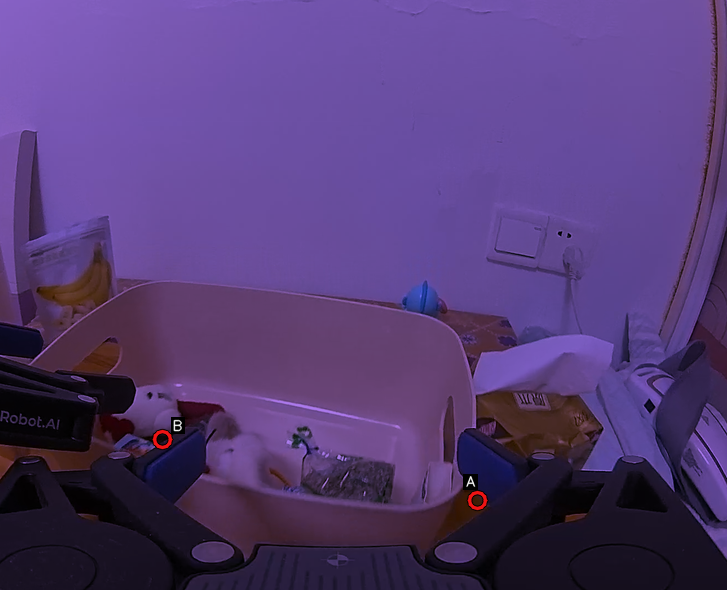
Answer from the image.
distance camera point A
It's 30.2 cm away.
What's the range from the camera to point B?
30.0 cm or so.
